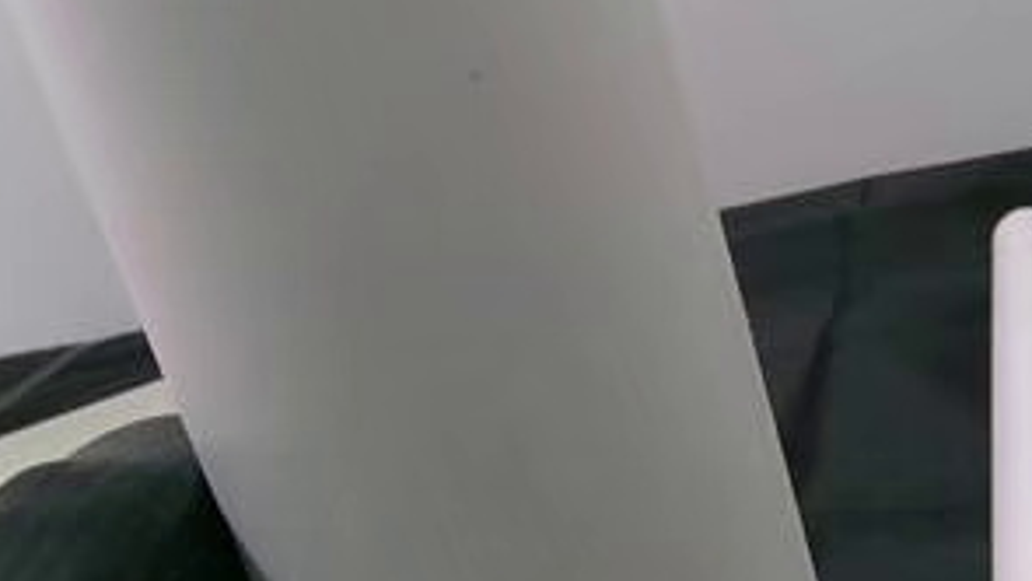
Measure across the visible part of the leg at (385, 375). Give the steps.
Real size: about 3.2 cm
Opposite edges: (197, 445), (725, 251)
Apparent size = sqrt((725 - 197)^2 + (445 - 251)^2) = 563 px
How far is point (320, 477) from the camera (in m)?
0.076
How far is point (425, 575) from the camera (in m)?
0.077
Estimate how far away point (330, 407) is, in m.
0.074
